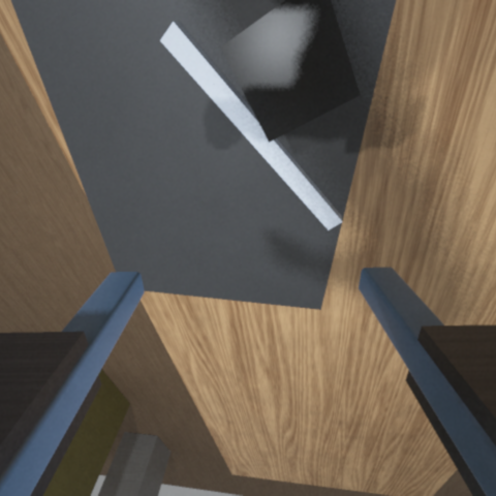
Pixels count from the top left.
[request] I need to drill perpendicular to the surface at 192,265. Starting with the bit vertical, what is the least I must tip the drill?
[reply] 0°
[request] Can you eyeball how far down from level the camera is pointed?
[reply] 51°
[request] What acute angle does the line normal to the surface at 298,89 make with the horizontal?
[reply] 90°
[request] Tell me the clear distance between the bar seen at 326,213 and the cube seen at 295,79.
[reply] 0.9 cm
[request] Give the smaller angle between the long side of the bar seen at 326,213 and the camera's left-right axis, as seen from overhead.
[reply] 47°
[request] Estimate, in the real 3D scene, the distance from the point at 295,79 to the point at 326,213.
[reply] 12.8 cm
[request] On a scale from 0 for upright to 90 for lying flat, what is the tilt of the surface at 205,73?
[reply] 90°
